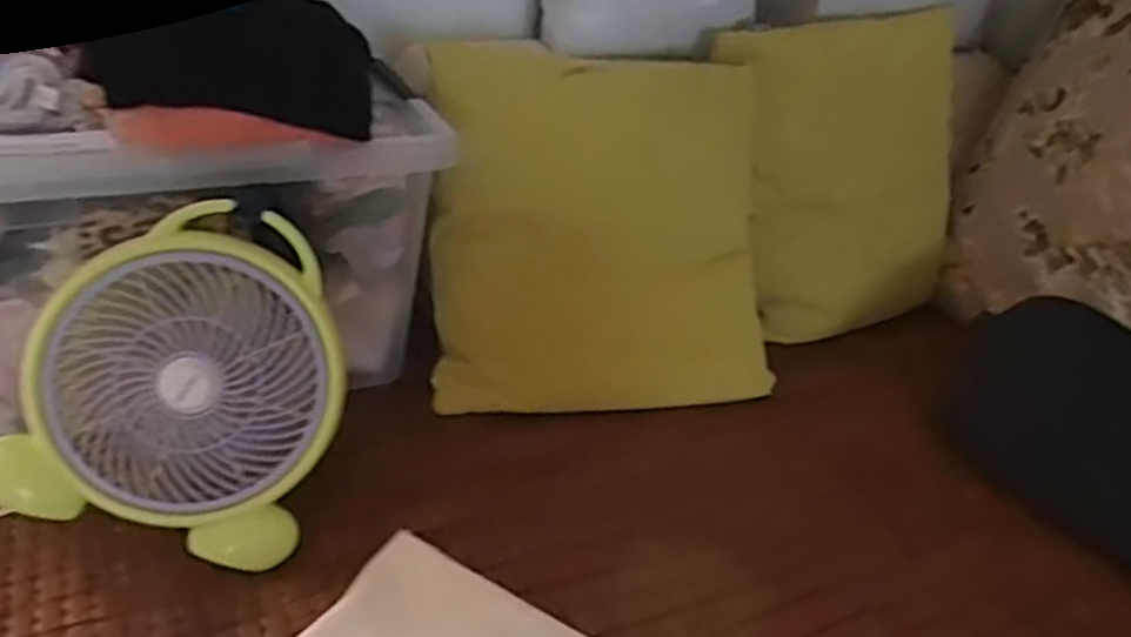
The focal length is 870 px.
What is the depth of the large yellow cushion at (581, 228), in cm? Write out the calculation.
Edges: (600, 60), (600, 411)
Real size ≈ 38.2 cm
Size in pixels = 411 − 60 = 351 px
Depth = focal length × real size / size in pixels = 870 × 38.2 / 351 = 94.7 cm
